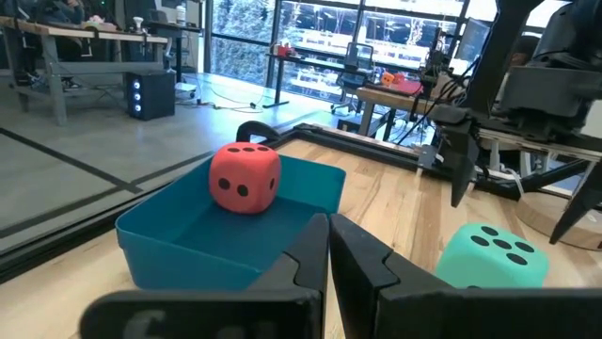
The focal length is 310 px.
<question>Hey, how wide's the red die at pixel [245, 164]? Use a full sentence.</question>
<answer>The real width of the red die at pixel [245, 164] is roughly 9.7 centimetres.</answer>
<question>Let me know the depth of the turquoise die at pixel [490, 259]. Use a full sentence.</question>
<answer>The turquoise die at pixel [490, 259] is at a depth of 27.9 centimetres.</answer>
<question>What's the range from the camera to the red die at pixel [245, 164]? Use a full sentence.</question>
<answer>The camera's distance to the red die at pixel [245, 164] comes out to 39.2 centimetres.</answer>
